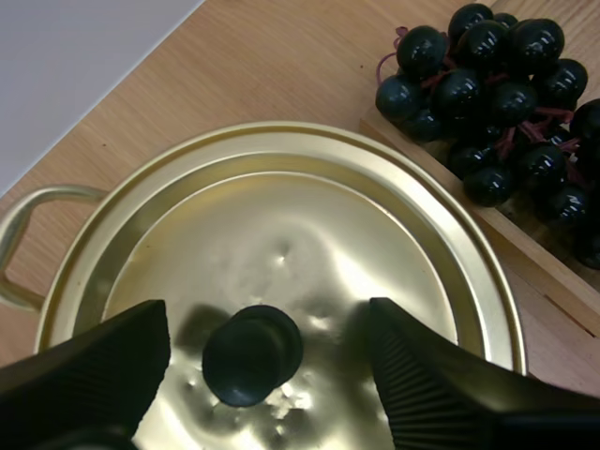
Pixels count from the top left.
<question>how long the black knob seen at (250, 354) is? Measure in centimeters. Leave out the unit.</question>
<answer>3.3</answer>
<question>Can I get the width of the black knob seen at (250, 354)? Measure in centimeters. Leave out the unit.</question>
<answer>2.3</answer>
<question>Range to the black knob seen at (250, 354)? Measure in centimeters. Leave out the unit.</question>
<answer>9.9</answer>
